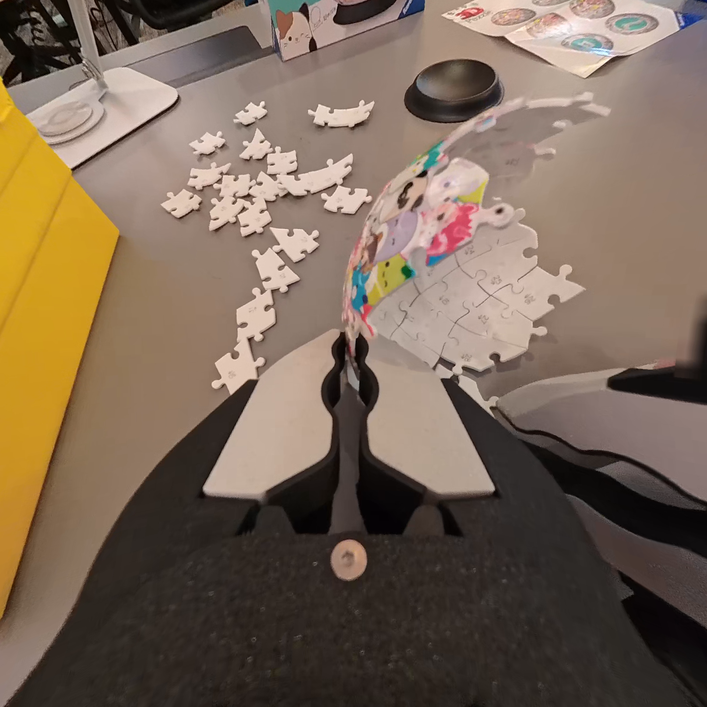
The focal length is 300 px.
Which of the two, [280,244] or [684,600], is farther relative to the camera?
[280,244]

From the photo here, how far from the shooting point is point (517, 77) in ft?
0.936

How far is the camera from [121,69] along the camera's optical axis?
1.304 feet

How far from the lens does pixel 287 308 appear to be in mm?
204

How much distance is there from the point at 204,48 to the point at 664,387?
606mm

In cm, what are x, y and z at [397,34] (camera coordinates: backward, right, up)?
(-35.2, 5.2, 37.9)

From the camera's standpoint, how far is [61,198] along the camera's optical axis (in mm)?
202

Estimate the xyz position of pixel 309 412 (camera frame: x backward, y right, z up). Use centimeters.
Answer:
(-8.2, -1.2, -1.7)

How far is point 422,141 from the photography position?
0.262 meters

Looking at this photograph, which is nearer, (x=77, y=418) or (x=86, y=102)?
(x=77, y=418)

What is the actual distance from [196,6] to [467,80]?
5.665ft

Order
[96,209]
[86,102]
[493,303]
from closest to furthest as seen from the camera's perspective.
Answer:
[493,303]
[96,209]
[86,102]

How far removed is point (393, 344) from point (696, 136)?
0.311 m

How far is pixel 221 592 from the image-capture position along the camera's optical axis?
0.045m

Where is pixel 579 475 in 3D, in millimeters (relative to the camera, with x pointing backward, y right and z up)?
(-108, 82, -44)

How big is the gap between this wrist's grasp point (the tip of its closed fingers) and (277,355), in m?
0.067

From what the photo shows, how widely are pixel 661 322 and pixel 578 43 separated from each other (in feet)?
1.054

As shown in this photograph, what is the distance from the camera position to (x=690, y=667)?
0.132m

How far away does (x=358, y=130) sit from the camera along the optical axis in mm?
281

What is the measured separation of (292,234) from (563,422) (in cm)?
21.3

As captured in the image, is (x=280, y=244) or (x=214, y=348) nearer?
(x=214, y=348)

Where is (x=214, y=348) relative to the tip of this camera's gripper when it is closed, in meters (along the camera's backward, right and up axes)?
(-0.054, -0.091, -0.007)

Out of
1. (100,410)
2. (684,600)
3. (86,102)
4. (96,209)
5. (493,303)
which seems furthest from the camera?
(86,102)

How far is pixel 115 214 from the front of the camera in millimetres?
271

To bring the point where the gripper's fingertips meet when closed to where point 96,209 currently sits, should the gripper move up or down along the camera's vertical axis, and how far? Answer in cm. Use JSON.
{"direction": "up", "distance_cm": 10.3}

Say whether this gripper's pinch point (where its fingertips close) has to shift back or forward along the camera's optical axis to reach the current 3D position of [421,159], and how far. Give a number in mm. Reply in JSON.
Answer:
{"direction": "back", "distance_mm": 53}

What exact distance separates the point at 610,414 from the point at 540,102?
0.100 m
